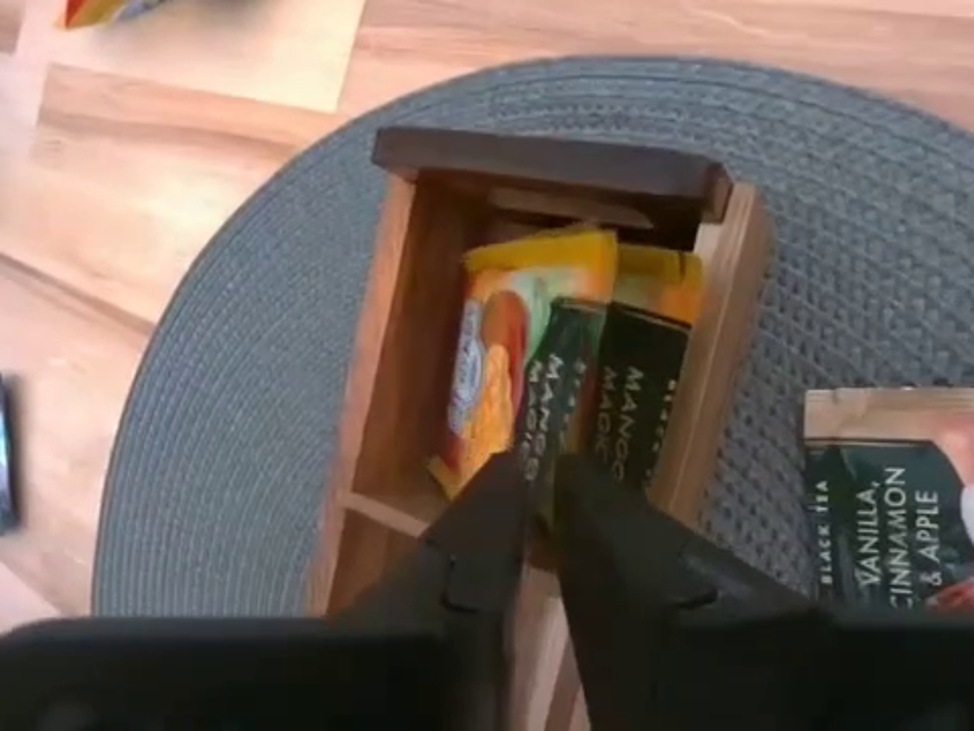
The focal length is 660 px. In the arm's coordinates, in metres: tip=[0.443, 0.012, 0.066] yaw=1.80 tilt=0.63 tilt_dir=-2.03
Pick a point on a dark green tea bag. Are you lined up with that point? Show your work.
Dark green tea bag: at (559, 396)
Spot straight below the gripper: (652, 447)
Offset right in the image ≈ -0.001 m
Offset up in the image ≈ 0.014 m
Image right, in the arm's axes = (cos(yaw), sin(yaw)) = (cos(1.80), sin(1.80)) = (-0.227, 0.974)
Image up, in the arm's axes = (-sin(yaw), cos(yaw)) = (-0.974, -0.227)
Move = offset right · image right + offset up · image up = -0.001 · (-0.227, 0.974) + 0.014 · (-0.974, -0.227) = (-0.013, -0.004) m
New position = tip + move = (0.443, 0.012) + (-0.013, -0.004) = (0.430, 0.008) m
Length of the move = √((-0.013)² + (-0.004)²) = 0.014 m
Lined up (within 0.02 m)? 0.014 < 0.02, so yes
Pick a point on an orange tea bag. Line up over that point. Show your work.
Orange tea bag: at (514, 348)
Spot straight below the gripper: (652, 447)
Offset right in the image ≈ -0.014 m
Offset up in the image ≈ 0.024 m
Image right, in the arm's axes = (cos(yaw), sin(yaw)) = (cos(1.80), sin(1.80)) = (-0.227, 0.974)
Image up, in the arm's axes = (-sin(yaw), cos(yaw)) = (-0.974, -0.227)
Move = offset right · image right + offset up · image up = -0.014 · (-0.227, 0.974) + 0.024 · (-0.974, -0.227) = (-0.020, -0.019) m
New position = tip + move = (0.443, 0.012) + (-0.020, -0.019) = (0.423, -0.007) m
Length of the move = √((-0.020)² + (-0.019)²) = 0.028 m
Already lined up (within 0.02 m)? 0.028 ≥ 0.02, so no
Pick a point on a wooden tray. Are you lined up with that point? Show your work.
Wooden tray: at (392, 305)
Spot straight below the gripper: (652, 447)
Offset right in the image ≈ -0.046 m
Offset up in the image ≈ 0.034 m
Image right, in the arm's axes = (cos(yaw), sin(yaw)) = (cos(1.80), sin(1.80)) = (-0.227, 0.974)
Image up, in the arm's axes = (-sin(yaw), cos(yaw)) = (-0.974, -0.227)
Move = offset right · image right + offset up · image up = -0.046 · (-0.227, 0.974) + 0.034 · (-0.974, -0.227) = (-0.023, -0.053) m
New position = tip + move = (0.443, 0.012) + (-0.023, -0.053) = (0.420, -0.041) m
Length of the move = √((-0.023)² + (-0.053)²) = 0.058 m
Lined up (within 0.02 m)? 0.058 ≥ 0.02, so no
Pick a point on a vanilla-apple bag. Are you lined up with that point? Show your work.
Vanilla-apple bag: at (960, 498)
Spot straight below the gripper: (652, 447)
Offset right in the image ≈ 0.065 m
Offset up in the image ≈ -0.007 m
Image right, in the arm's axes = (cos(yaw), sin(yaw)) = (cos(1.80), sin(1.80)) = (-0.227, 0.974)
Image up, in the arm's axes = (-sin(yaw), cos(yaw)) = (-0.974, -0.227)
Move = offset right · image right + offset up · image up = 0.065 · (-0.227, 0.974) + (-0.007) · (-0.974, -0.227) = (-0.008, 0.065) m
New position = tip + move = (0.443, 0.012) + (-0.008, 0.065) = (0.435, 0.077) m
Length of the move = √((-0.008)² + 0.065²) = 0.065 m
Lined up (within 0.02 m)? 0.065 ≥ 0.02, so no
